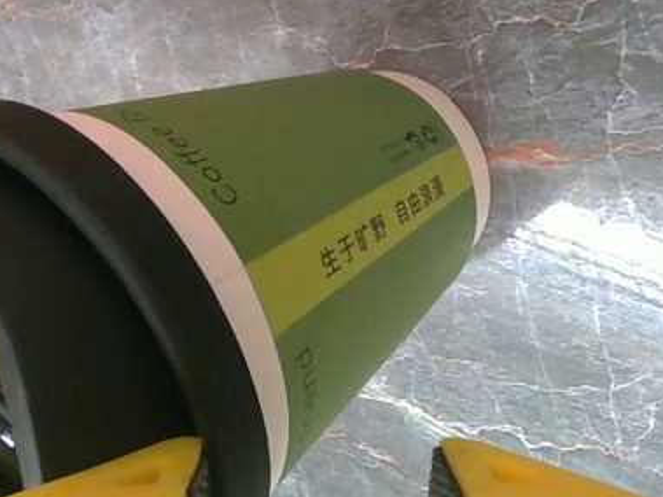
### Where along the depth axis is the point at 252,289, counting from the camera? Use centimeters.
The depth is 9.3 cm.

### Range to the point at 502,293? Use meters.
Depth: 0.186 m.

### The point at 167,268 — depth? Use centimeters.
Close to 8.5 cm.

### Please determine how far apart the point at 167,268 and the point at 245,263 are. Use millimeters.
roughly 12 mm

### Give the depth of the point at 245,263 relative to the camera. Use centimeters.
Looks like 9.3 cm.

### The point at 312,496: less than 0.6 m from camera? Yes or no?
yes

